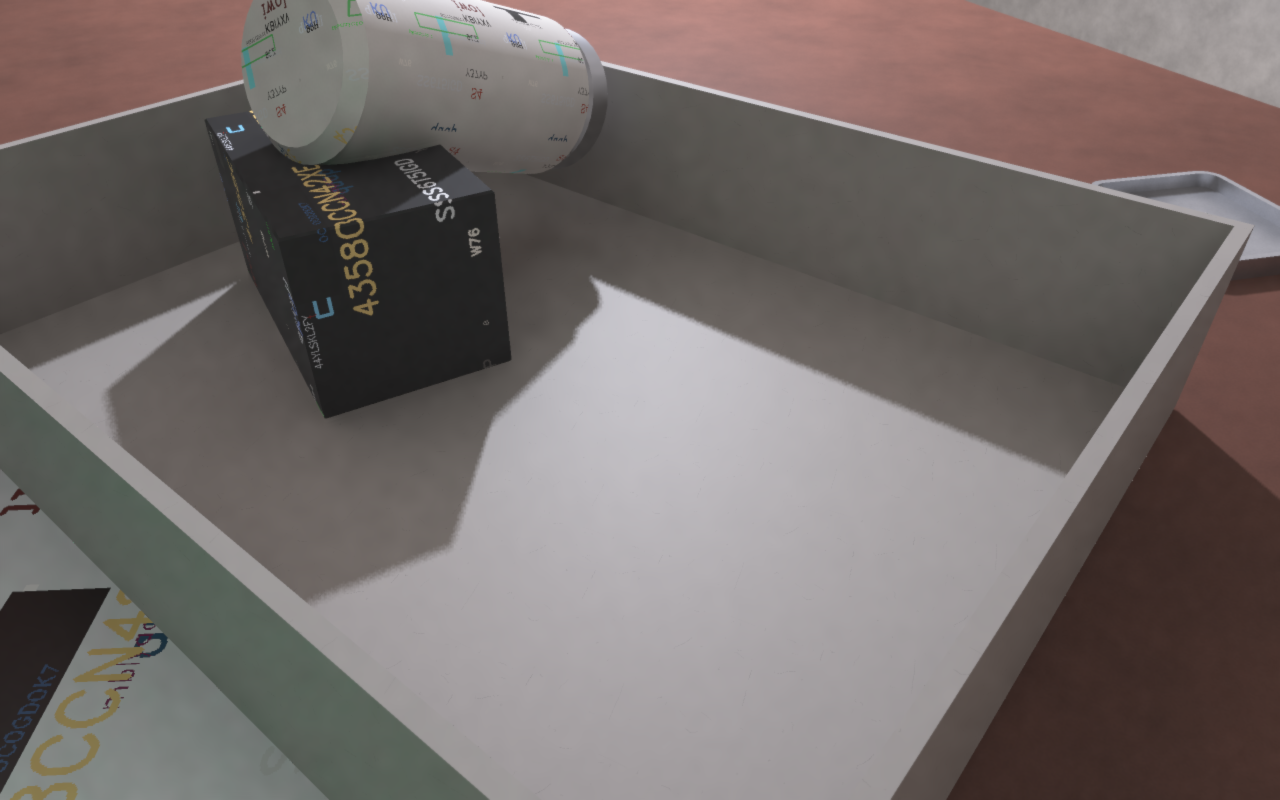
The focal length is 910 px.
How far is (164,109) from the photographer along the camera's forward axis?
0.400 metres

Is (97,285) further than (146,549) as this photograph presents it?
Yes

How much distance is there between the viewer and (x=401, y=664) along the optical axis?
0.249 metres

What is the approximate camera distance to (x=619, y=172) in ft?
1.544

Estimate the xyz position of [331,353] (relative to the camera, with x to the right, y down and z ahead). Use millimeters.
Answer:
(-109, -16, 323)

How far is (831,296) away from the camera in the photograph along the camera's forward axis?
40.8cm

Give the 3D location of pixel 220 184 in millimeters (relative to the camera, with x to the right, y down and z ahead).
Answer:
(-199, -102, 433)

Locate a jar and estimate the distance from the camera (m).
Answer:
[421,82], 0.332 m

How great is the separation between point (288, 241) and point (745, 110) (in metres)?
0.209

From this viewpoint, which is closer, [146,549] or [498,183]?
[146,549]

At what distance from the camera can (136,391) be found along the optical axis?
1.149ft

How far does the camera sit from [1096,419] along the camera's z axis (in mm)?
336

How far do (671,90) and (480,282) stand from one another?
0.151 metres

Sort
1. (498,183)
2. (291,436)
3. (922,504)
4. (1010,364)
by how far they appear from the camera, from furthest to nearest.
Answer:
1. (498,183)
2. (1010,364)
3. (291,436)
4. (922,504)

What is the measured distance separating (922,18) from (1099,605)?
2.227 ft

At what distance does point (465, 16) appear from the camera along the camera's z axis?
13.96 inches

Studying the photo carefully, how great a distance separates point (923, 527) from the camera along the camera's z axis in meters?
0.291

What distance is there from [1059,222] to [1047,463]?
0.092m
